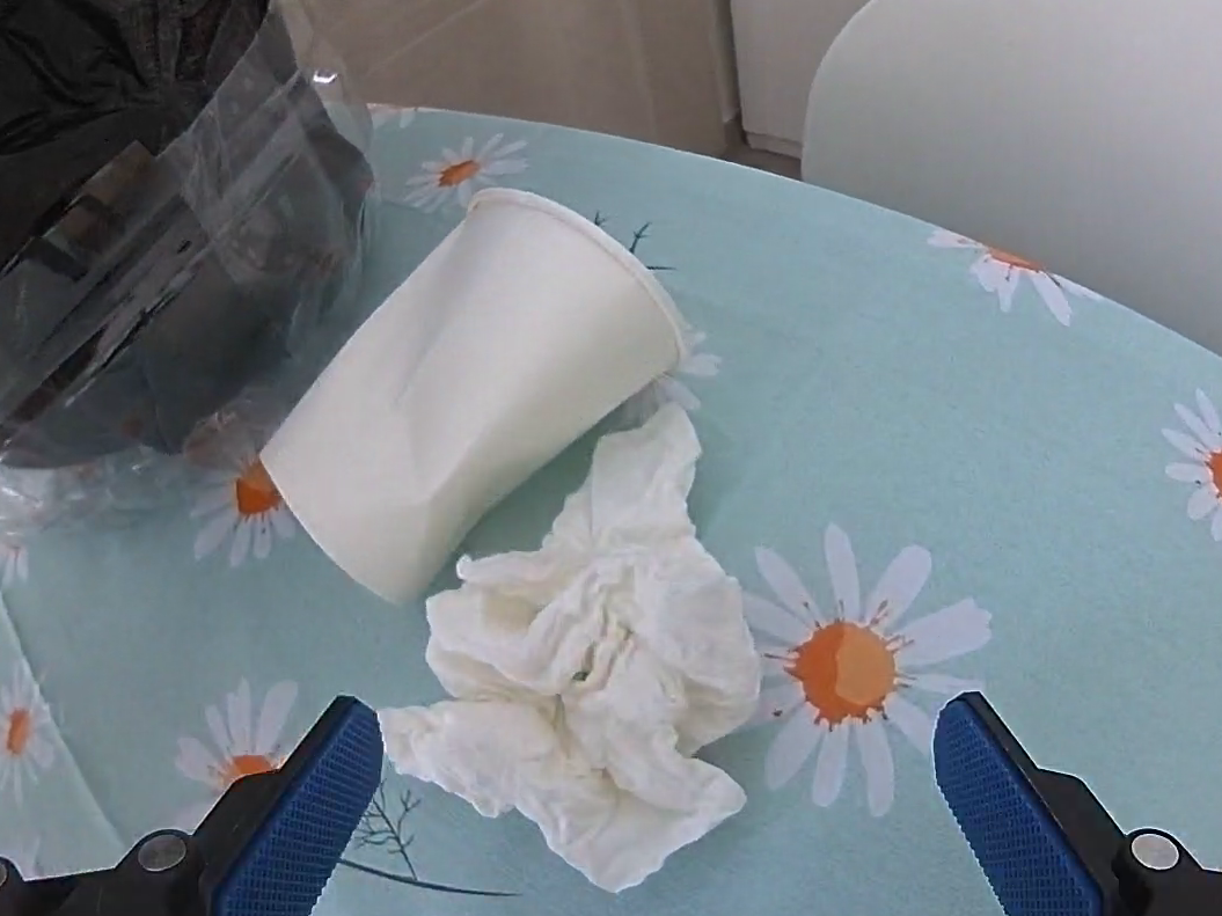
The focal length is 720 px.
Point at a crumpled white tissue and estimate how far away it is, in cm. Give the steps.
Location: (604, 697)
Endpoints: (509, 553), (734, 814)
Span in pixels = √((734 - 509)² + (814 - 553)²) = 345 px
Physical span ≈ 6.7 cm
Depth = focal length × physical span / span in pixels = 720 × 6.7 / 345 = 14.0 cm
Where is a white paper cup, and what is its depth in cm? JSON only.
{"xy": [478, 383], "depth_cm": 14.4}
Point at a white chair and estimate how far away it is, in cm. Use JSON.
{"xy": [1171, 141], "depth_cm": 21.3}
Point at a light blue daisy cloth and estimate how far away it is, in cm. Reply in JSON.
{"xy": [942, 430], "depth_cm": 17.7}
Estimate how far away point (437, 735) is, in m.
0.138
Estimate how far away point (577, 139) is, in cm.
26.8
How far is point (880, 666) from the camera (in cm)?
15.2
